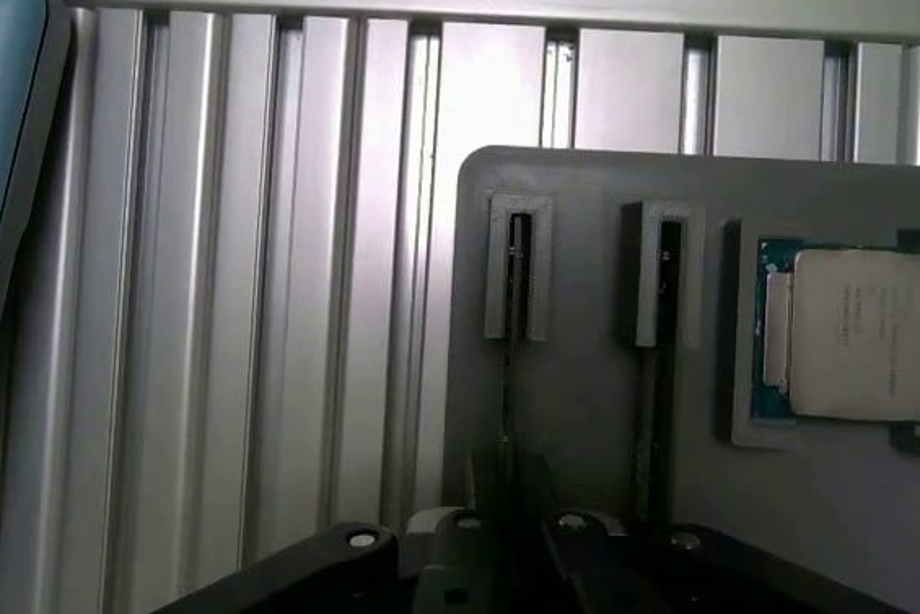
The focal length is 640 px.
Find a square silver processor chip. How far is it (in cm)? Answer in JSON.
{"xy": [868, 308], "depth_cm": 16.3}
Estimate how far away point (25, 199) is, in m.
0.168
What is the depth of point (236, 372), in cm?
18.3
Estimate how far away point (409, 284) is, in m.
0.183
